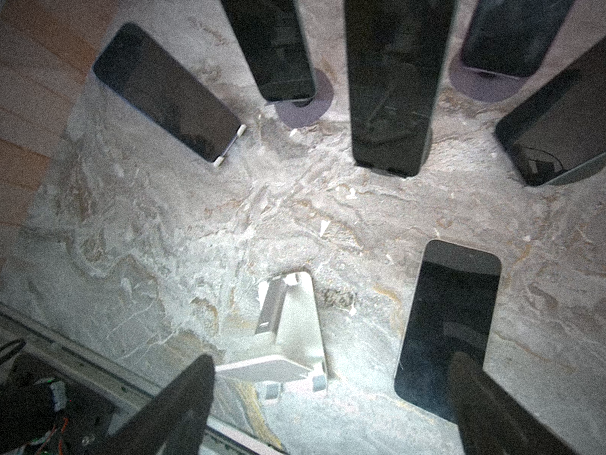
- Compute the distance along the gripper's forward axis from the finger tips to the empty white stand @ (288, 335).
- ~13.4 cm
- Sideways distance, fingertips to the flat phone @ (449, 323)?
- 11.5 cm right
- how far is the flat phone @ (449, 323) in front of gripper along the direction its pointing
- ~11.1 cm
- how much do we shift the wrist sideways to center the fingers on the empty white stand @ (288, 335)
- 4.4 cm left
